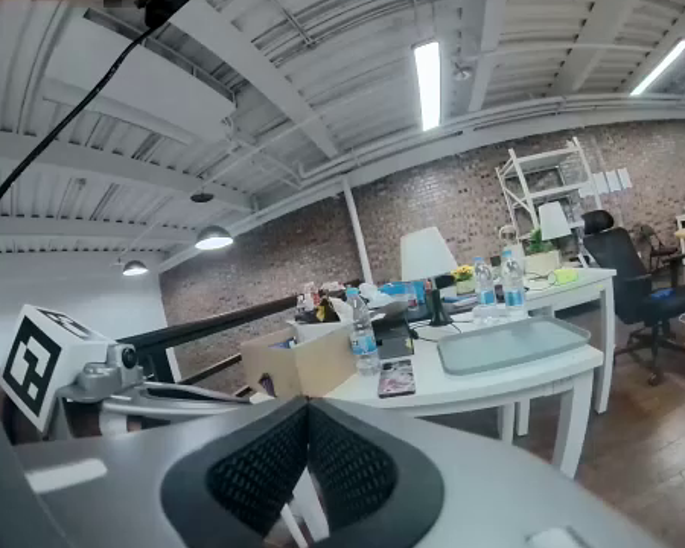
What's farther from the viewpoint: point (x=413, y=376) or point (x=463, y=131)?
Answer:
point (x=463, y=131)
how far away is point (x=268, y=288) from the camera in this shot
Give it in meters.
Answer:
3.92 m
Give me the direct distance from point (x=457, y=200) to point (x=413, y=376). Give it in meters.
Answer:
3.13 m
